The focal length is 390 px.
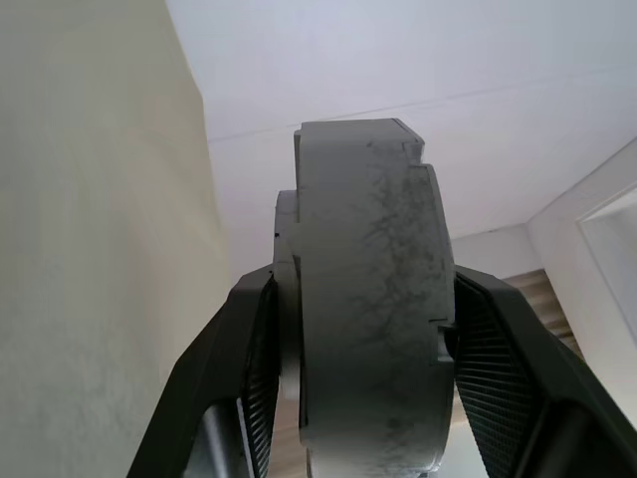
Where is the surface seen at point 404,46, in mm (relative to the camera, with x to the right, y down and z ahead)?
(175, -402, 799)

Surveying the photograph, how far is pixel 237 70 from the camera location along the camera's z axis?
79.5 cm

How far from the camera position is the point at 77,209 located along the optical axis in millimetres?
231

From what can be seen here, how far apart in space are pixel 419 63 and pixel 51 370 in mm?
858

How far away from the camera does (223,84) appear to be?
81.3cm

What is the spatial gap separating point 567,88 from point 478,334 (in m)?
1.076

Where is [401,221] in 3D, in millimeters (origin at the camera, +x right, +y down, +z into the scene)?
(17, -4, 80)

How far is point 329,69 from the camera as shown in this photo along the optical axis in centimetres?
82.2

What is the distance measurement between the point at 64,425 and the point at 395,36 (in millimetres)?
828

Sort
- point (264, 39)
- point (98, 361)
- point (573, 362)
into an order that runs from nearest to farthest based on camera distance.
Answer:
point (573, 362), point (98, 361), point (264, 39)

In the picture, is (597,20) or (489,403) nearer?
(489,403)

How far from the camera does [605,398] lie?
6.1 cm

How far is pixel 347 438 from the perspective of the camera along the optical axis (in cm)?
7.8

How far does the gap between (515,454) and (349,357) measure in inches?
1.25

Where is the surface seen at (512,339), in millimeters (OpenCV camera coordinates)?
(32, 16, 65)

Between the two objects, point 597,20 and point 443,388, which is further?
point 597,20

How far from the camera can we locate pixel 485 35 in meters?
0.791

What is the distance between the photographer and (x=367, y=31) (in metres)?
0.771

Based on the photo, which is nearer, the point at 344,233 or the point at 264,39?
the point at 344,233

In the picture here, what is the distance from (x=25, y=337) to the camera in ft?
0.535

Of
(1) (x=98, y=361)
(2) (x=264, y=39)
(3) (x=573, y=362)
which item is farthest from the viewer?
(2) (x=264, y=39)
